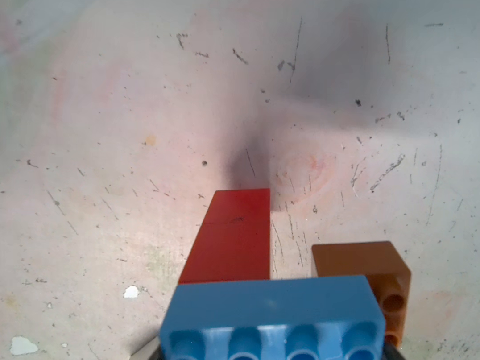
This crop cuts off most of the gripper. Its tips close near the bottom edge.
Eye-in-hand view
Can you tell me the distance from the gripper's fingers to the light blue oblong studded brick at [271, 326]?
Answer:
Looks like 0.024 m.
